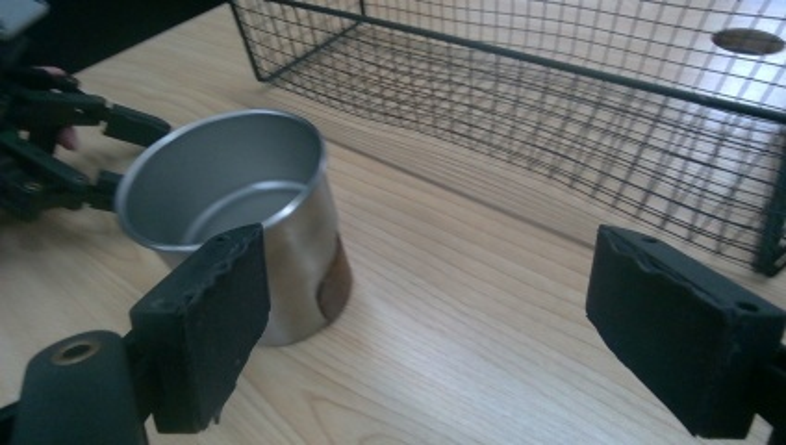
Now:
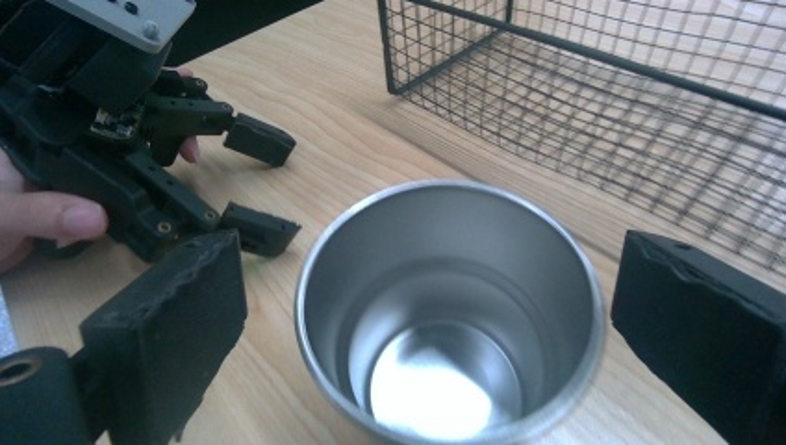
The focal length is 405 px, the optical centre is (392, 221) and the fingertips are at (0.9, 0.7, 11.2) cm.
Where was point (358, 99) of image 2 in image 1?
[233, 89]
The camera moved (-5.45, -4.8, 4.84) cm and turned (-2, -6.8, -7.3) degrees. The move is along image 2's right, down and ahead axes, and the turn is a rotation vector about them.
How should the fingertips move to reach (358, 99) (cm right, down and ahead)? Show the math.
Same point in image 1: (233, 89)
Lens distortion: small
With the camera's turn undone = (233, 89) rotated by (2, 6.8, 7.3) degrees = (303, 62)
Shift in x = 303 - 358 = -55 px
Pixels from centre = 303 - 392 = -89 px
Depth = (focal length · move right - pixels from centre · move ahead) / shift = (405 · (-5.45) - (-89) · 4.84) / (-55) = (-2207.25 - (-430.76)) / (-55) = -1776.49 / (-55) = 32.3 cm
Right of the camera = (x - centre x) · depth / focal length = (358 - 392) · 32.3 / 405 = -2.7 cm
Down from the camera = (y - centre y) · depth / focal length = (99 - 221) · 32.3 / 405 = -9.7 cm
Offset = (right, down, depth) - fingertips = (-2.7, -9.7, 32.3) - (0.9, 0.7, 11.2) = (-3.6, -10.4, 21.1) cm
Between the fingers? no
